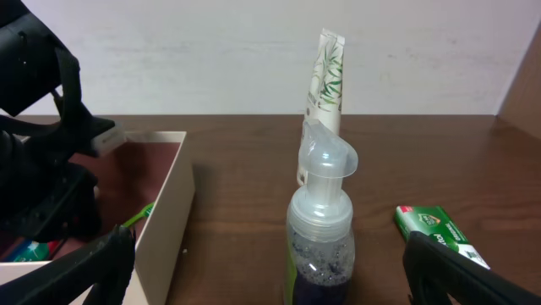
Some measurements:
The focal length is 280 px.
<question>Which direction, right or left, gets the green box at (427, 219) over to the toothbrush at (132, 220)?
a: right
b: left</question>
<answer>b</answer>
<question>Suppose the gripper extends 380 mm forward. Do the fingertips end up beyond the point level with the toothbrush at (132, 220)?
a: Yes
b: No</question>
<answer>a</answer>
